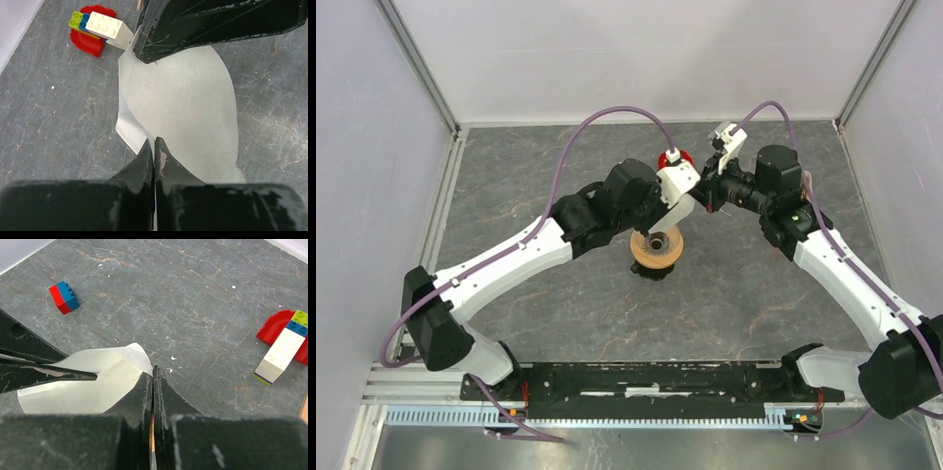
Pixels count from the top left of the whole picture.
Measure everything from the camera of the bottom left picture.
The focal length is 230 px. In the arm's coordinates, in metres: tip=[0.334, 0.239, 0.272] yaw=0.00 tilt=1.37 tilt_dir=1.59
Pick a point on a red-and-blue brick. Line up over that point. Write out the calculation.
Red-and-blue brick: at (63, 297)
Where the gripper would land: (176, 430)
Gap right in the picture ≈ -0.232 m
Gap up in the picture ≈ 0.276 m
Picture right, in the arm's axes = (cos(yaw), sin(yaw)) = (cos(0.00), sin(0.00)) = (1.000, 0.000)
Picture up, in the arm's axes = (-sin(yaw), cos(yaw)) = (0.000, 1.000)
Move = gap right · picture right + gap up · picture up = -0.232 · (1.000, 0.000) + 0.276 · (0.000, 1.000) = (-0.232, 0.276) m
Target = tip + move = (0.334, 0.239) + (-0.232, 0.276) = (0.102, 0.515) m
Distance to move = √((-0.232)² + 0.276²) = 0.361 m
Lined up before the move (within 0.02 m)? 0.361 ≥ 0.02, so no
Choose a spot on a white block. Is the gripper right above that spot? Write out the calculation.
White block: at (291, 337)
Where the gripper would land: (176, 430)
Gap right in the picture ≈ 0.178 m
Gap up in the picture ≈ 0.114 m
Picture right, in the arm's axes = (cos(yaw), sin(yaw)) = (cos(0.00), sin(0.00)) = (1.000, 0.000)
Picture up, in the arm's axes = (-sin(yaw), cos(yaw)) = (0.000, 1.000)
Move = gap right · picture right + gap up · picture up = 0.178 · (1.000, 0.000) + 0.114 · (0.000, 1.000) = (0.178, 0.114) m
Target = tip + move = (0.334, 0.239) + (0.178, 0.114) = (0.512, 0.353) m
Distance to move = √(0.178² + 0.114²) = 0.211 m
Lined up (within 0.02 m)? 0.211 ≥ 0.02, so no
